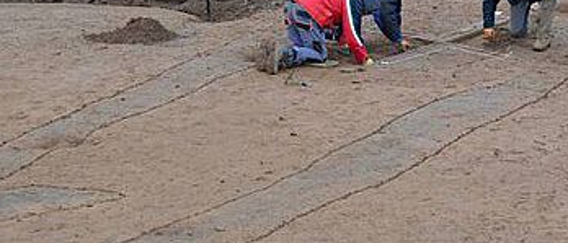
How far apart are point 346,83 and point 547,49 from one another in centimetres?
198

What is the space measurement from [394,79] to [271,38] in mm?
1654

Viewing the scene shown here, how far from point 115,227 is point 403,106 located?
2657mm

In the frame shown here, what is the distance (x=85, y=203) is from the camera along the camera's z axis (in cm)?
710

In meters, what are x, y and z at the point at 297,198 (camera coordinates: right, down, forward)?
(0.08, 0.42, 7.06)

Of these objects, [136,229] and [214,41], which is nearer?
[136,229]

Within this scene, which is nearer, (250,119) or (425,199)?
(425,199)

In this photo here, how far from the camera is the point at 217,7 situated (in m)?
13.5

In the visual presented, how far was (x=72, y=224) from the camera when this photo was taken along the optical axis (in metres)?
6.78

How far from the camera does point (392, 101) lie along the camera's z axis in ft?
28.8

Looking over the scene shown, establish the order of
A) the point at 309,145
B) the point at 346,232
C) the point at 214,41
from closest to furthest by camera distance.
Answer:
1. the point at 346,232
2. the point at 309,145
3. the point at 214,41

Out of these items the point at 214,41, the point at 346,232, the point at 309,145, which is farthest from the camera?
the point at 214,41

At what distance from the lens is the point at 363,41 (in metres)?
10.5

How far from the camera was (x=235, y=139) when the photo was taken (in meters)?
8.12

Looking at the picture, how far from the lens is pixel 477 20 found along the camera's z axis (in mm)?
11361

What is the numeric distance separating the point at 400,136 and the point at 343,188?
0.99 metres

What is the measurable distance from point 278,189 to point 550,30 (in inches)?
158

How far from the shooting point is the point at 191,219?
6.79 metres

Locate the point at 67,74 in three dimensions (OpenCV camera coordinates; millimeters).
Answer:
(-1637, -361, 9770)

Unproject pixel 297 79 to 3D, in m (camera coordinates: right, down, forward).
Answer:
(0.10, -0.31, 9.44)

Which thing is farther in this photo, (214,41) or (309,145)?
(214,41)

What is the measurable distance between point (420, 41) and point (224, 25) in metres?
1.95

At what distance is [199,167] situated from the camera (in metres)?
7.61
